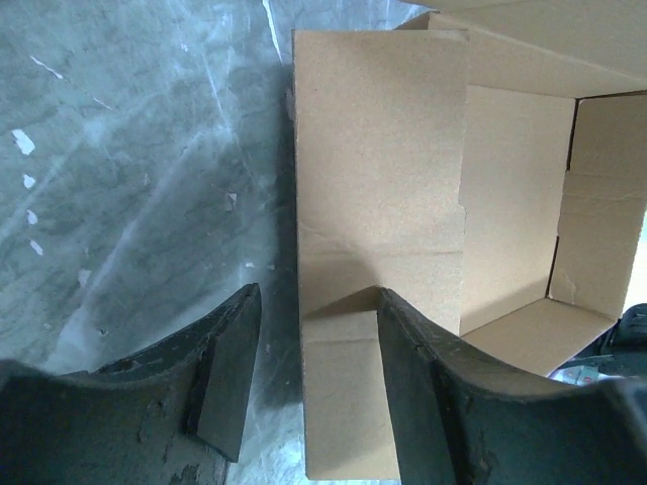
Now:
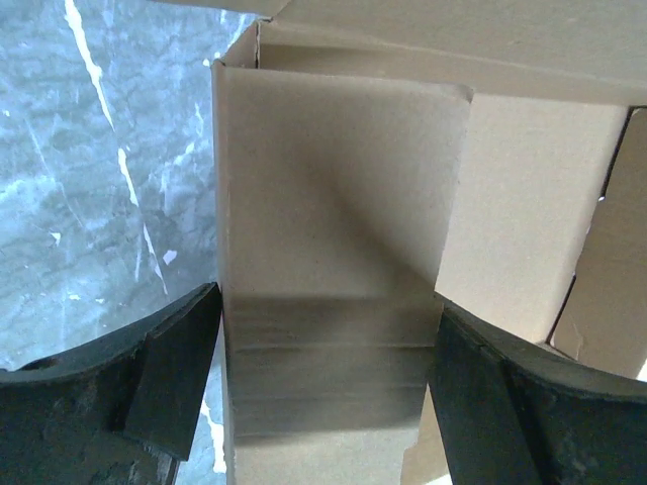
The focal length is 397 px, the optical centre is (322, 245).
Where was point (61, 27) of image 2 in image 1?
out of view
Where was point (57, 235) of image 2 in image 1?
[233, 196]
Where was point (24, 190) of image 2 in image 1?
[204, 144]
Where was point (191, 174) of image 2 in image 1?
hidden
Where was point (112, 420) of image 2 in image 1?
on the gripper
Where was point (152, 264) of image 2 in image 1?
hidden
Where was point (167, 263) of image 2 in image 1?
hidden
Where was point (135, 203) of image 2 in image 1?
hidden
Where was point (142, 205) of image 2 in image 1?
hidden
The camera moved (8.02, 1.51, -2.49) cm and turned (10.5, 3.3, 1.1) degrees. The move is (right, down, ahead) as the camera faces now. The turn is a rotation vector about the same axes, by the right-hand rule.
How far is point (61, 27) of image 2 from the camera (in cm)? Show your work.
Same point in image 1: out of view, so can't triangulate
Estimated depth ≈ 18.5 cm
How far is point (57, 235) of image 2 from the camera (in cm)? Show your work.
Same point in image 1: (233, 196)
Lens distortion: small
With the camera's turn undone = (233, 196) rotated by (-10.5, -3.3, -1.1) degrees = (209, 271)
Parallax in x = 209 - 57 = 152 px
Pixels from centre = 209 - 322 = -113 px
Depth = (focal length * move right - pixels from centre * move ahead) / parallax = (397 * 8.02 - (-113) * (-2.49)) / 152 = (3183.94 - 281.37) / 152 = 2902.57 / 152 = 19.1 cm
